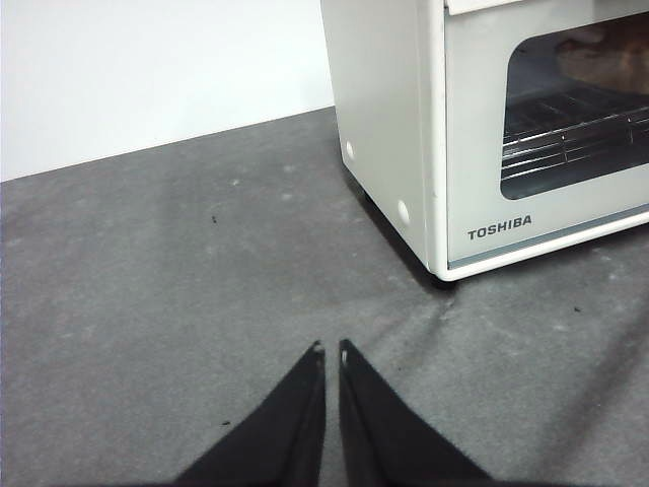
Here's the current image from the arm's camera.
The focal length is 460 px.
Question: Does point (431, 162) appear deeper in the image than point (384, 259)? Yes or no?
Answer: No.

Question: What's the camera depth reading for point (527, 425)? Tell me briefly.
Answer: The camera is separated from point (527, 425) by 228 mm.

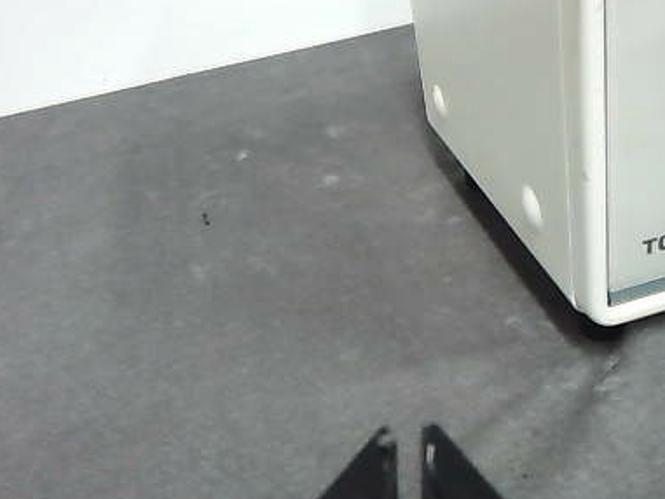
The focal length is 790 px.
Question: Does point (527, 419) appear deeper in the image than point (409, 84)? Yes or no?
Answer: No.

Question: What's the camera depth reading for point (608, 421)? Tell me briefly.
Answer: The camera is separated from point (608, 421) by 276 mm.

